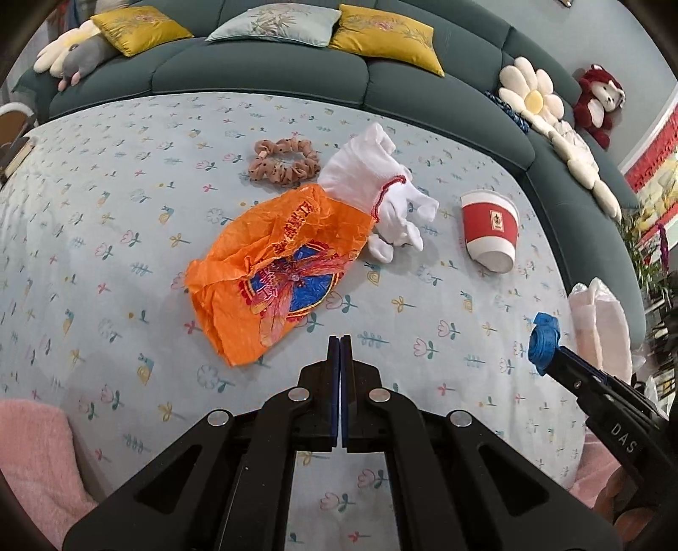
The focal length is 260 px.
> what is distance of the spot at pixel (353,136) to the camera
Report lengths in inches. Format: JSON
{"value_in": 12.4}
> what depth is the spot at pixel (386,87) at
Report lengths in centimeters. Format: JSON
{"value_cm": 62.5}
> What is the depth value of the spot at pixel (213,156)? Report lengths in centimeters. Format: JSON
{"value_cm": 24.2}
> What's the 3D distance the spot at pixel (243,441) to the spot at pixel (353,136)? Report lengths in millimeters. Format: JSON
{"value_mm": 347}
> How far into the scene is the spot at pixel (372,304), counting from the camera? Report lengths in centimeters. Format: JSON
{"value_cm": 20.5}
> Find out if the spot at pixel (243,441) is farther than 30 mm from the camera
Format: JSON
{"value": true}
